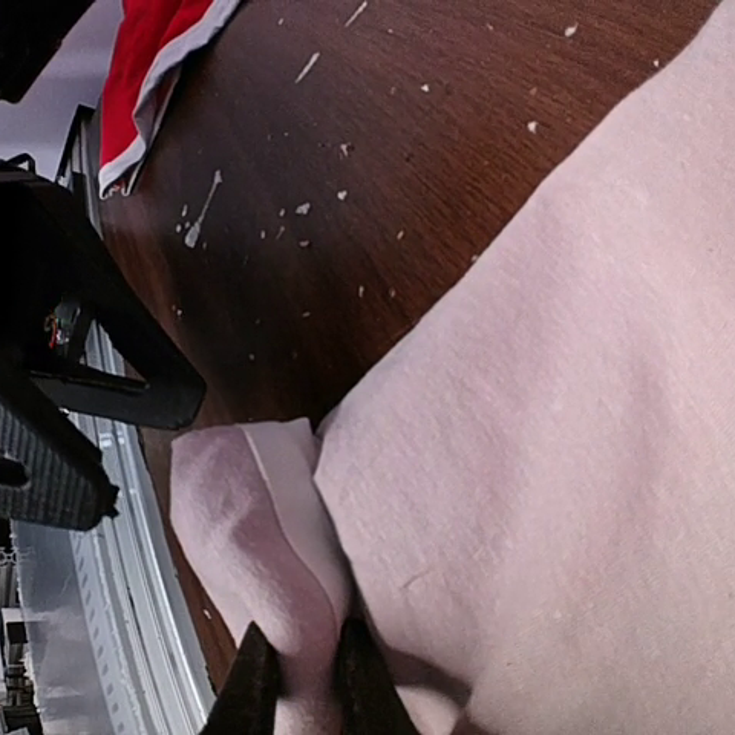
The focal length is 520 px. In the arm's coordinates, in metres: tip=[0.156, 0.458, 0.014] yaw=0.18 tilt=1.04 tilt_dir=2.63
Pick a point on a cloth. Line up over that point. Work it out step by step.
Cloth: at (161, 31)
Where the gripper would land: (324, 639)
Offset right in the picture ≈ -0.122 m
Offset up in the picture ≈ 0.255 m
Picture right, in the arm's axes = (cos(yaw), sin(yaw)) = (cos(0.18), sin(0.18)) = (0.984, 0.179)
Picture up, in the arm's axes = (-sin(yaw), cos(yaw)) = (-0.179, 0.984)
Move = offset right × picture right + offset up × picture up = -0.122 × (0.984, 0.179) + 0.255 × (-0.179, 0.984) = (-0.166, 0.229) m
Target = tip + move = (0.156, 0.458) + (-0.166, 0.229) = (-0.010, 0.687) m
Length of the move = √((-0.166)² + 0.229²) = 0.283 m
Lined up before moving (within 0.02 m)? 0.283 ≥ 0.02, so no
